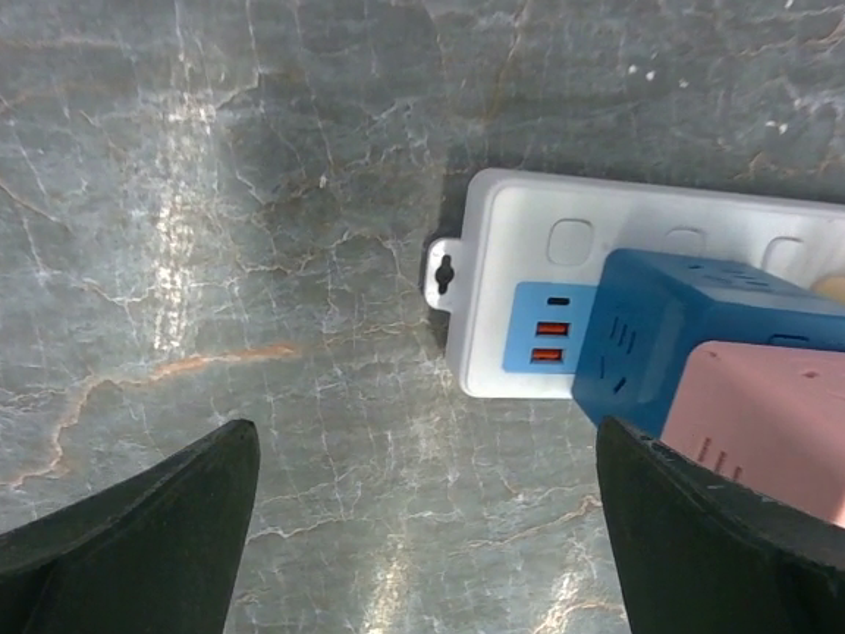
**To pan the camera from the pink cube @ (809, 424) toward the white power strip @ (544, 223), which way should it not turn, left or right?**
right

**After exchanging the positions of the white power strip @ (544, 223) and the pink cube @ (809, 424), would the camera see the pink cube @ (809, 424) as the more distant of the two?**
yes

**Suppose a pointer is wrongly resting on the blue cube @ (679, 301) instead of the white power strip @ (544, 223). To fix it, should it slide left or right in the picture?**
left

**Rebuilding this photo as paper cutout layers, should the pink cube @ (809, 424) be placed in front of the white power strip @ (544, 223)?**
yes

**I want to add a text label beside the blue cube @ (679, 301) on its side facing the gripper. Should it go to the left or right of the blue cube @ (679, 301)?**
left

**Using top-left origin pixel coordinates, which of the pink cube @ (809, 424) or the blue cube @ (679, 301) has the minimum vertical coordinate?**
the blue cube

